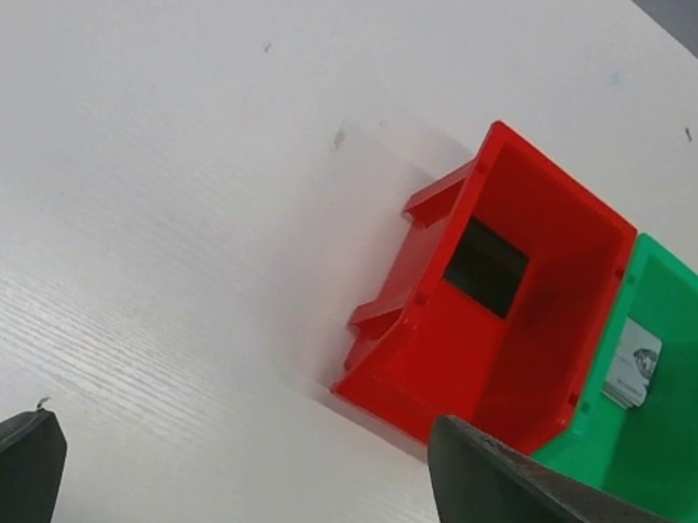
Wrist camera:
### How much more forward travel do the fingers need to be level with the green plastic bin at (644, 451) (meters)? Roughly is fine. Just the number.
0.15

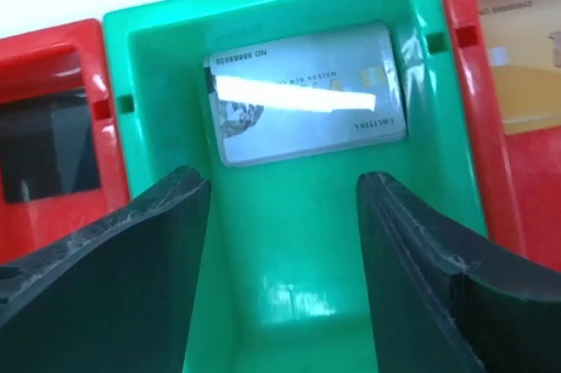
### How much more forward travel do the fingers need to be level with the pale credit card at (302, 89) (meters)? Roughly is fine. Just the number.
0.09

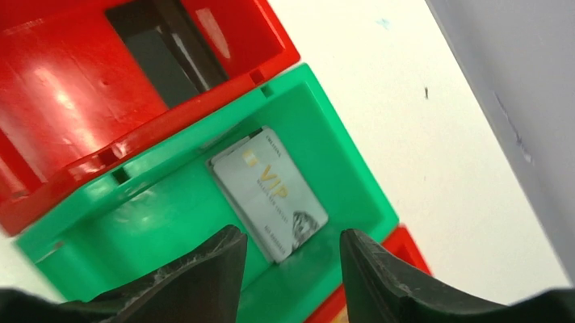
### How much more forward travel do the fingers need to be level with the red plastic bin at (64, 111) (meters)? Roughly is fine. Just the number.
0.10

